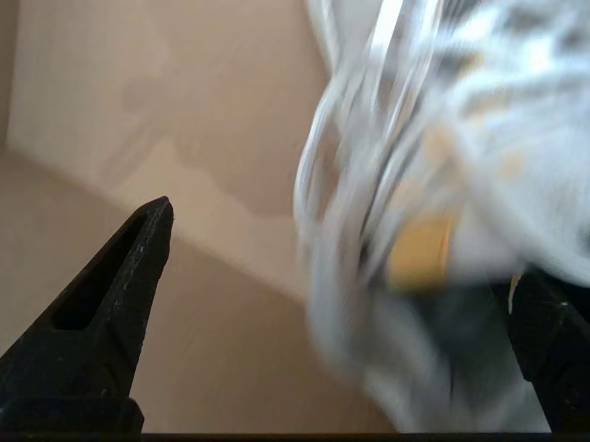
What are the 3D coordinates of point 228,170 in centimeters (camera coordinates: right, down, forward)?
(-3.7, -2.8, 22.2)

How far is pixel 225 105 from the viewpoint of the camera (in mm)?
208

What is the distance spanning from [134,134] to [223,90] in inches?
2.46

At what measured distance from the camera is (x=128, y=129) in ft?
0.748

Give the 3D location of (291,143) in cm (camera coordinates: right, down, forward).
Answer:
(-0.2, -4.0, 20.6)

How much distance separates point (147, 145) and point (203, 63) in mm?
59

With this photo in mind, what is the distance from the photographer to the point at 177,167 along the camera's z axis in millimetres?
229

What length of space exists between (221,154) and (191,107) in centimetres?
3.0

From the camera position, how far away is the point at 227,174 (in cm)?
22.2

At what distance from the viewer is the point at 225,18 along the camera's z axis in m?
0.194

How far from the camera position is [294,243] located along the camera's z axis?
23.0 centimetres

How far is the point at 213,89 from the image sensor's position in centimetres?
20.7

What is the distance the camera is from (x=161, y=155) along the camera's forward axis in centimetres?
22.8

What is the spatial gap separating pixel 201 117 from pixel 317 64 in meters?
0.069

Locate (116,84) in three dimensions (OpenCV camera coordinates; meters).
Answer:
(-0.100, -0.077, 0.220)

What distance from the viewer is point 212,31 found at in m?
0.197
